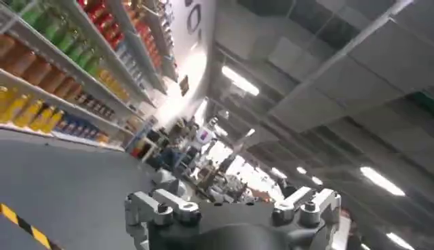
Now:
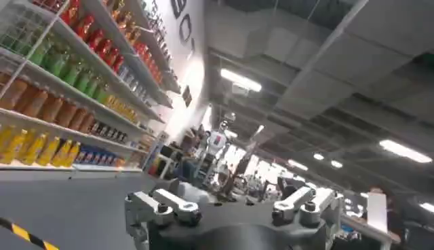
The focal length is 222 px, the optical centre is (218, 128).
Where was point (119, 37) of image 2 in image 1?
[121, 13]
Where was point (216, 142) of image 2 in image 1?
[202, 137]
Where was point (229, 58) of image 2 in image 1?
[233, 57]
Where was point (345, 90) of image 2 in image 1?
[338, 112]
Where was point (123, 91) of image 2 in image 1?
[117, 68]
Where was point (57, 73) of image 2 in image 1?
[50, 37]
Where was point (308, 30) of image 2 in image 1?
[314, 46]
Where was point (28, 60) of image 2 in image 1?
[19, 18]
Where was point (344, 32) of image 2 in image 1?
[347, 55]
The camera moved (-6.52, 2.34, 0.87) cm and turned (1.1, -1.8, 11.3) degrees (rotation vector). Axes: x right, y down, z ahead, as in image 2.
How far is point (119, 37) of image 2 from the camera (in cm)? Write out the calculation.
Same point in image 1: (121, 13)
Lens distortion: small
With the camera's turn undone = (121, 13) rotated by (-1.1, 1.8, -11.3) degrees = (110, 40)
Disparity in x = 110 − 119 = -9 px, too small to triangulate
Depth ≈ 185.3 cm
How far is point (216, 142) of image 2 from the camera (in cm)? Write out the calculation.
Same point in image 1: (202, 137)
Lens distortion: small
With the camera's turn undone = (202, 137) rotated by (-1.1, 1.8, -11.3) degrees = (211, 144)
Disparity in x = 211 − 216 = -5 px, too small to triangulate
Depth ≈ 374.3 cm
